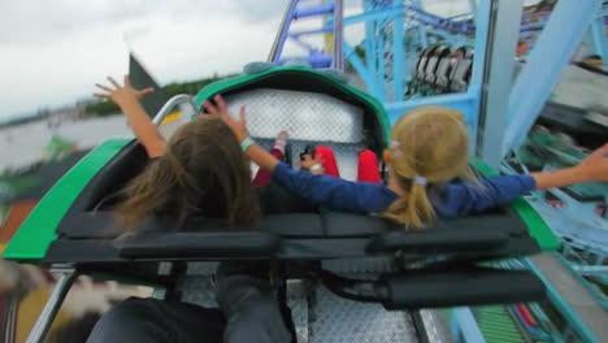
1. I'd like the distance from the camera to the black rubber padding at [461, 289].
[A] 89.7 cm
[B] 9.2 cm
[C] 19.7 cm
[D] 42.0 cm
[A] 89.7 cm
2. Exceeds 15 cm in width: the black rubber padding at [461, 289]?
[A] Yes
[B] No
[B] No
